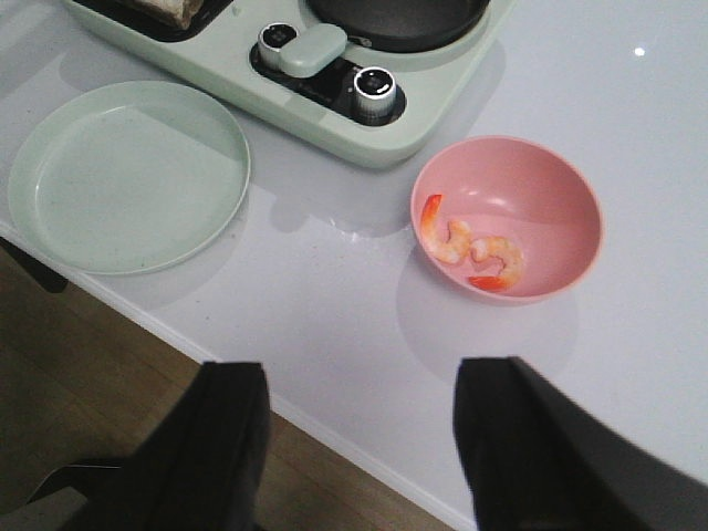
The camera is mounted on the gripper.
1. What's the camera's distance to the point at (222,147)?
46.0 centimeters
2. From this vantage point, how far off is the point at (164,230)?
42.6 centimeters
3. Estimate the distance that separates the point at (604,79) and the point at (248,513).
53.6 centimeters
